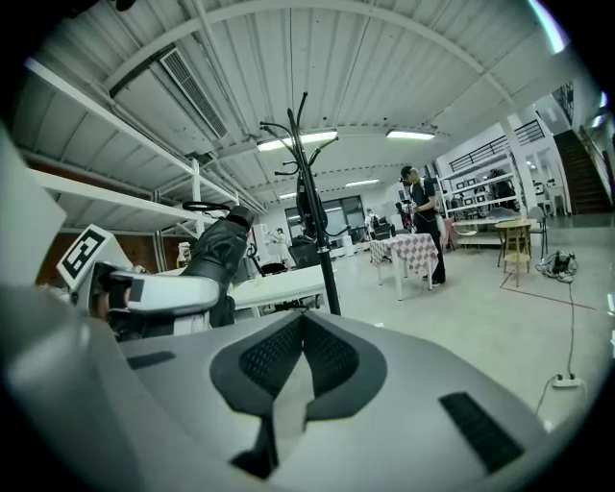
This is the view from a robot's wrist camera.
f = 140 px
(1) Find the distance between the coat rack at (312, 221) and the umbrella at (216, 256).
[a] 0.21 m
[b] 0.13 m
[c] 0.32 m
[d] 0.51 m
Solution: [d]
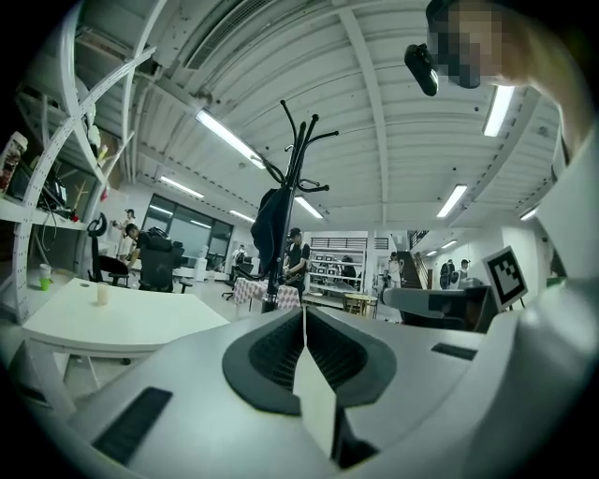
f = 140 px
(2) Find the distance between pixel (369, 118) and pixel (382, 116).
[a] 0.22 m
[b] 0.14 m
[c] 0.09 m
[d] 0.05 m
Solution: [a]
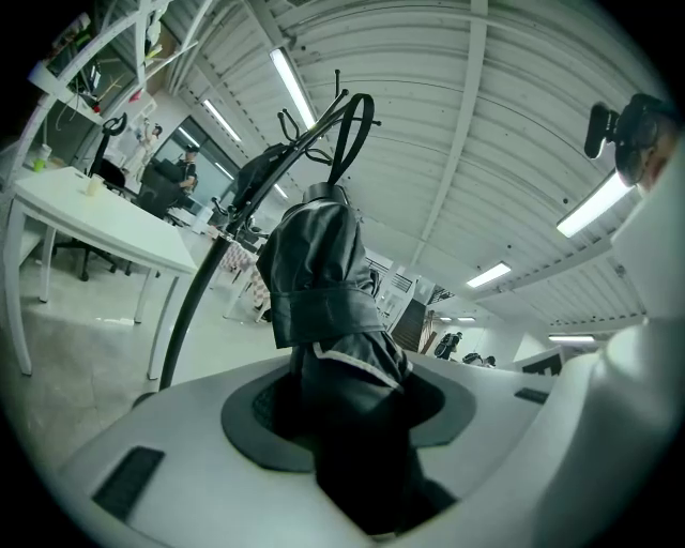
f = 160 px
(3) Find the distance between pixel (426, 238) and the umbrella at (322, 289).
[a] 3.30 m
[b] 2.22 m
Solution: [a]
